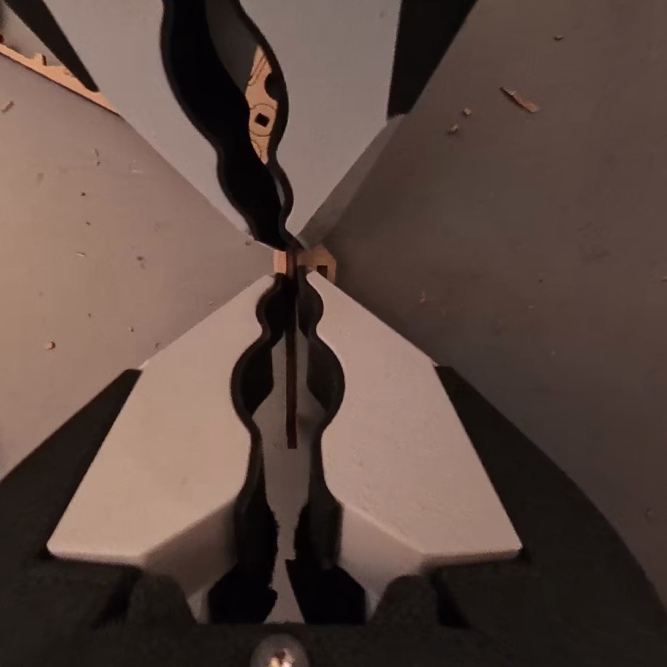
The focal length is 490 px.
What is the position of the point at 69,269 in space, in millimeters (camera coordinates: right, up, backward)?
(-85, 21, -150)

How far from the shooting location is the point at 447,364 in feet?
0.547

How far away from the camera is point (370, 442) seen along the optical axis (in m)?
0.081

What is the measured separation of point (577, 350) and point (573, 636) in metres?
0.128

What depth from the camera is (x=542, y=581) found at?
6.4 cm

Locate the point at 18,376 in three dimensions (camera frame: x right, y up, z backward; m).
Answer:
(-0.101, -0.013, -0.149)

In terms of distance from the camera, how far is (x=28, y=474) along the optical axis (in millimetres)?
72

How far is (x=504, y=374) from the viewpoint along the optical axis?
16.9cm

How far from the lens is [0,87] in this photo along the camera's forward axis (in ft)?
0.478

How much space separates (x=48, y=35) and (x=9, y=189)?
0.081 meters

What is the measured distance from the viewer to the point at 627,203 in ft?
0.565

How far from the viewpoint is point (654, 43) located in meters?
0.171

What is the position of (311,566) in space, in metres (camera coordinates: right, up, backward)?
(-0.008, -0.075, -0.163)

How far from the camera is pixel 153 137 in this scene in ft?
0.337
